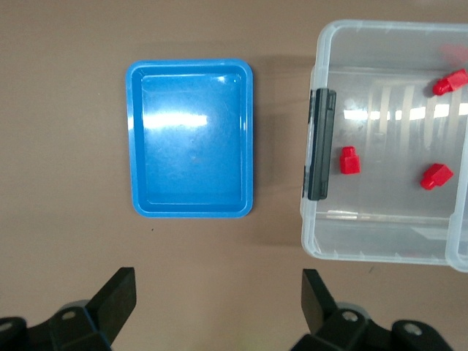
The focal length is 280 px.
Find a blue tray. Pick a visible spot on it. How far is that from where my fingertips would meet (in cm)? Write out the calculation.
Where the fingertips would meet: at (218, 285), depth ~ 16.4 cm
Blue tray: at (134, 145), depth ~ 60.4 cm
Ahead = object depth - fingertip depth = 60.4 - 16.4 = 44.0 cm
Right of the fingertips ~ -20.6 cm
Down from the fingertips ~ -13.2 cm
Straight-line distance = sqrt(ahead**2 + right**2 + down**2) = sqrt(44.0**2 + (-20.6)**2 + (-13.2)**2) = 50.3 cm
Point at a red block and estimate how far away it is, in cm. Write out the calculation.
Location: (349, 161)
Opposite edges: (349, 146), (349, 174)
Apparent size = 174 - 146 = 28 px
Real size ~ 5.8 cm
Depth = focal length * real size / apparent size = 280 * 5.8 / 28 = 58.0 cm
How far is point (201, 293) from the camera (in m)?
0.676
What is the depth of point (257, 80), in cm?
60.4
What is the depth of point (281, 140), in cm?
62.1
